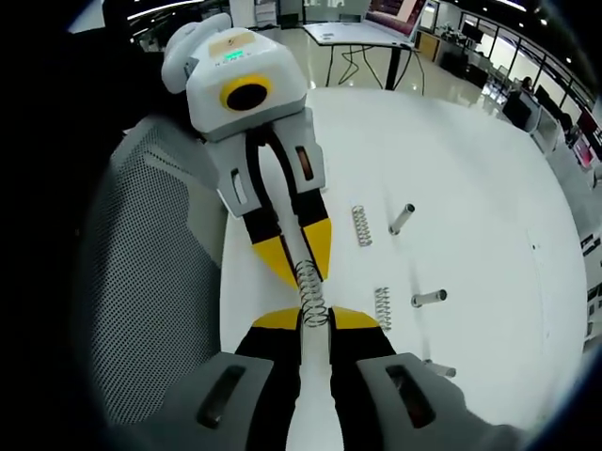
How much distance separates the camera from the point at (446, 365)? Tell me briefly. The depth at the point at (446, 365) is 0.157 m.
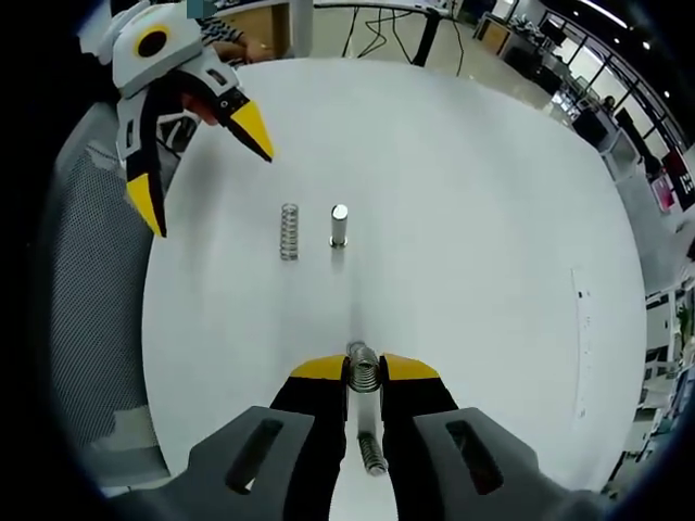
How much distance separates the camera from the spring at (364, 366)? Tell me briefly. The depth at the spring at (364, 366) is 0.110 m.
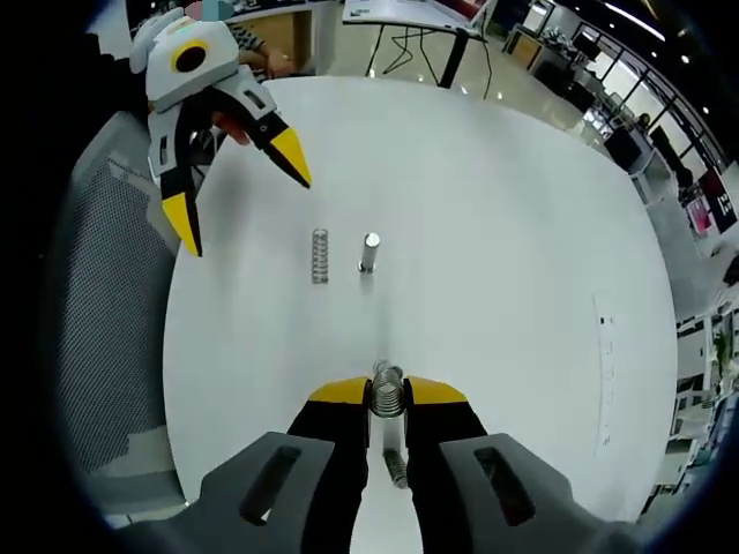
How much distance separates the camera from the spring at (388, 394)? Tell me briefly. The depth at the spring at (388, 394) is 0.106 m.
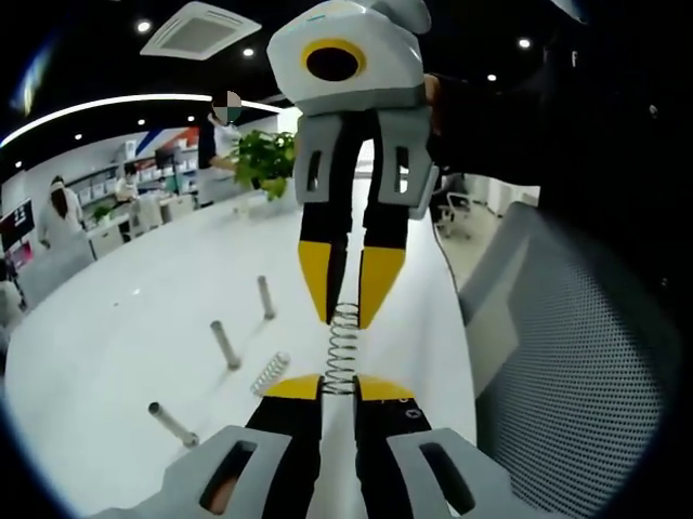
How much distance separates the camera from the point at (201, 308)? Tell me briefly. The depth at the point at (201, 308) is 0.295 m.
